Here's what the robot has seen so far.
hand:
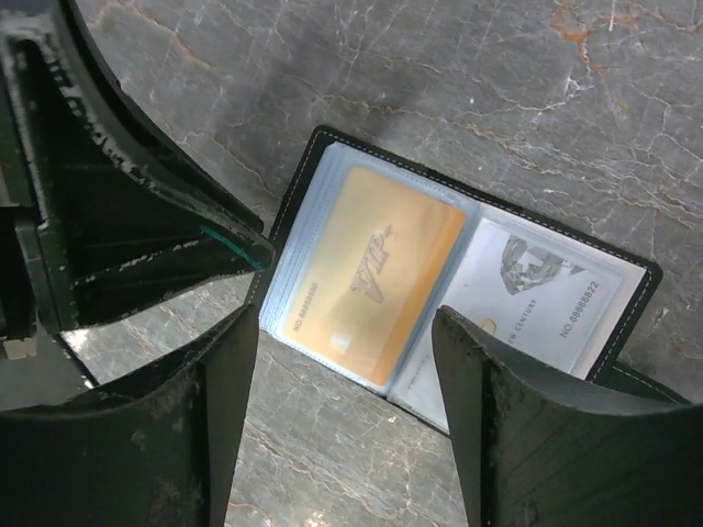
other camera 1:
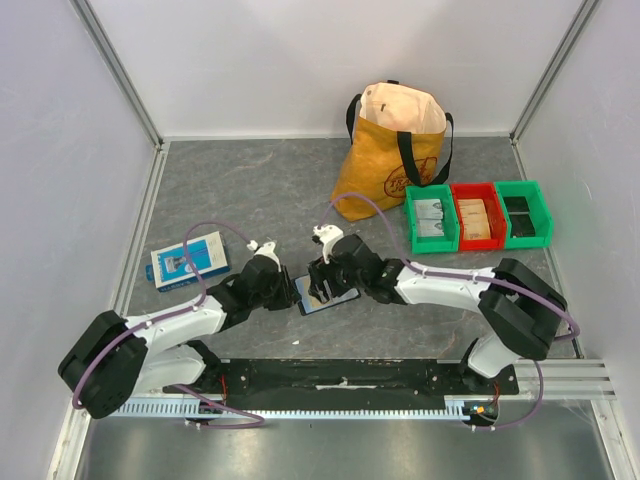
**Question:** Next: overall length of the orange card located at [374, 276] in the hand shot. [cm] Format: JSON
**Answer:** {"estimate_cm": 8.6}

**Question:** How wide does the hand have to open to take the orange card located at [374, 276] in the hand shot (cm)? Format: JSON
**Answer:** {"estimate_cm": 5.5}

